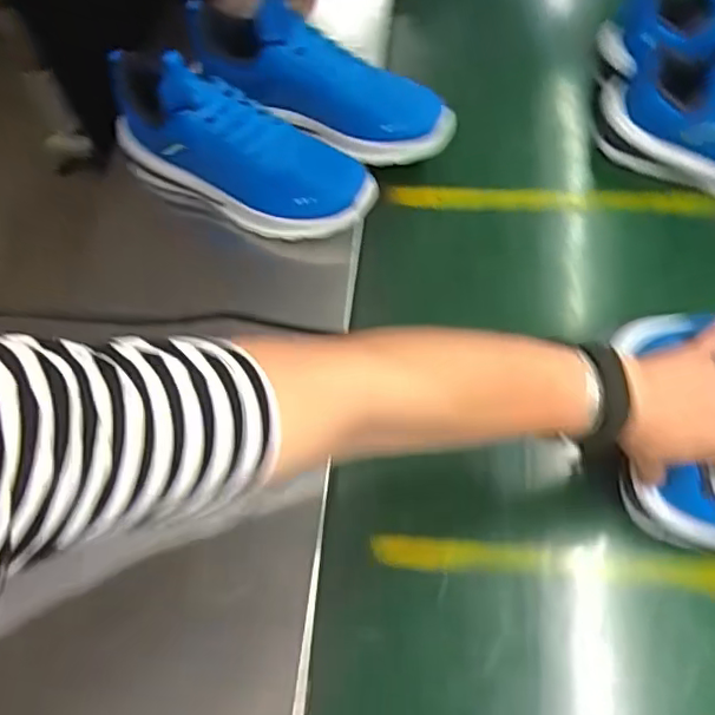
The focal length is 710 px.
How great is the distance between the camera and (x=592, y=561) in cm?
56.1

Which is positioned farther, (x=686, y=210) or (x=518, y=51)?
(x=518, y=51)

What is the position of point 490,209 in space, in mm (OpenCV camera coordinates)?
(130, -145, 694)

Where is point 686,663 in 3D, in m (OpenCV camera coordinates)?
(0.231, 0.215, 0.500)

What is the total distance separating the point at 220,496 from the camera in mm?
290

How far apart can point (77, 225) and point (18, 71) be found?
33.1 cm

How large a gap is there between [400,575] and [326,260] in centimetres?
29.9

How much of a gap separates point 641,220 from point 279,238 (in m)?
0.346

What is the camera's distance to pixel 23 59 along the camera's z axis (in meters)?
1.344

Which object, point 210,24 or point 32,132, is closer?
point 210,24

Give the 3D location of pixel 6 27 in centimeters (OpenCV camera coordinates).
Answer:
(-65.4, -61.5, 132.4)

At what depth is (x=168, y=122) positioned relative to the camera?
24.36 inches

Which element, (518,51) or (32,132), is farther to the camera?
(32,132)

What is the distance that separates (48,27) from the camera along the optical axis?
31.09 inches

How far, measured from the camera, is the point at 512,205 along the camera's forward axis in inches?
27.21

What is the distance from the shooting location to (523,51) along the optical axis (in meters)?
1.042

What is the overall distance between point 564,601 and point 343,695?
177mm

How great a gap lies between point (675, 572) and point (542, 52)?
785 mm

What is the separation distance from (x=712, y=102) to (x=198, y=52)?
0.461 metres

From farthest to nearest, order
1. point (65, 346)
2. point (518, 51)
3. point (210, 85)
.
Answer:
point (518, 51) > point (210, 85) > point (65, 346)

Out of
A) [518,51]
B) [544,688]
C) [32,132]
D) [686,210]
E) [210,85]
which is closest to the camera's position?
[544,688]

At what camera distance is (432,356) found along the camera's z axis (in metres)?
0.352

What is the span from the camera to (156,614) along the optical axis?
0.529 metres
